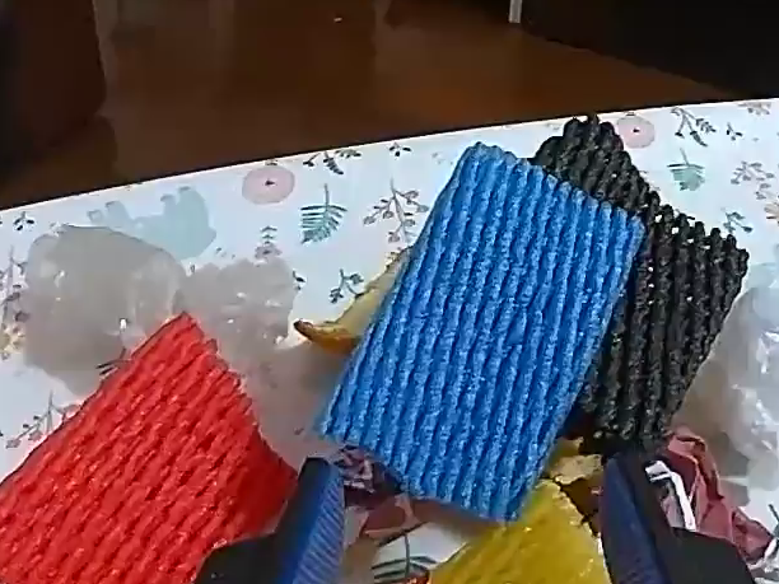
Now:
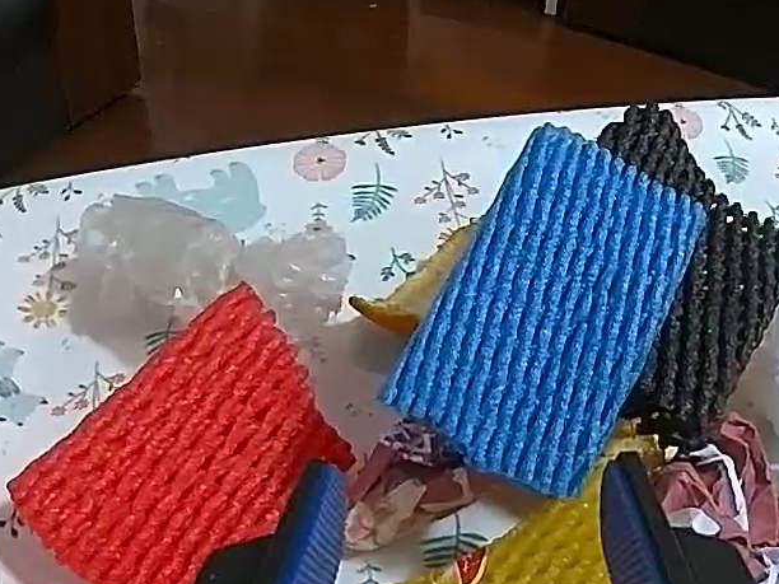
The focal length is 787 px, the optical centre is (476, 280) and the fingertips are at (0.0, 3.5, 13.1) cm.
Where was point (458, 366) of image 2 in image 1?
[391, 392]
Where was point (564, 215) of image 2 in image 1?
[496, 236]
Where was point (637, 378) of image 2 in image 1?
[575, 398]
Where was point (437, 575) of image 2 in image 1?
out of view
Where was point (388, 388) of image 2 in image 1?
[324, 417]
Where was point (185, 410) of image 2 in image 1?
[129, 442]
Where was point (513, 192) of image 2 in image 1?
[443, 215]
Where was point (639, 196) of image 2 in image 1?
[573, 213]
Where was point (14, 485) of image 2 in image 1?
out of view
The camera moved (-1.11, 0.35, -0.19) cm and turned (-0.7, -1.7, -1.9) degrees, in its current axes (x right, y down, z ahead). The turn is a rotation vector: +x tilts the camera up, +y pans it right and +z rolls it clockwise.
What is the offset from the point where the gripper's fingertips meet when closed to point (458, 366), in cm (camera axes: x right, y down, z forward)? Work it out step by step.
Same point in image 1: (391, 392)
Lens distortion: small
With the camera's turn undone = (391, 392) rotated by (0.7, 1.7, 1.9) degrees = (411, 379)
Parallax in x = 411 - 458 = -47 px
Pixels from centre = 411 - 476 = -65 px
Depth = (focal length * move right - pixels from centre * move ahead) / parallax = (787 * (-1.11) - (-65) * (-0.19)) / (-47) = (-873.57 - 12.35) / (-47) = -885.92 / (-47) = 18.8 cm
Right of the camera = (x - centre x) * depth / focal length = (458 - 476) * 18.8 / 787 = -0.4 cm
Down from the camera = (y - centre y) * depth / focal length = (366 - 280) * 18.8 / 787 = 2.1 cm
From the fingertips = (right, down, depth) - fingertips = (-0.4, 2.1, 18.8) - (0.0, 3.5, 13.1) = (-0.4, -1.4, 5.7) cm
Between the fingers? no
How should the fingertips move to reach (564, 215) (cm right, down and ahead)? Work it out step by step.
Same point in image 1: (496, 236)
Lens distortion: small
With the camera's turn undone = (496, 236) rotated by (0.7, 1.7, 1.9) degrees = (521, 227)
Parallax in x = 521 - 564 = -43 px
Pixels from centre = 521 - 476 = 45 px
Depth = (focal length * move right - pixels from centre * move ahead) / parallax = (787 * (-1.11) - 45 * (-0.19)) / (-43) = (-873.57 - (-8.55)) / (-43) = -865.02 / (-43) = 20.1 cm
Right of the camera = (x - centre x) * depth / focal length = (564 - 476) * 20.1 / 787 = 2.2 cm
Down from the camera = (y - centre y) * depth / focal length = (215 - 280) * 20.1 / 787 = -1.7 cm
From the fingertips = (right, down, depth) - fingertips = (2.2, -1.7, 20.1) - (0.0, 3.5, 13.1) = (2.2, -5.2, 7.0) cm
Between the fingers? no
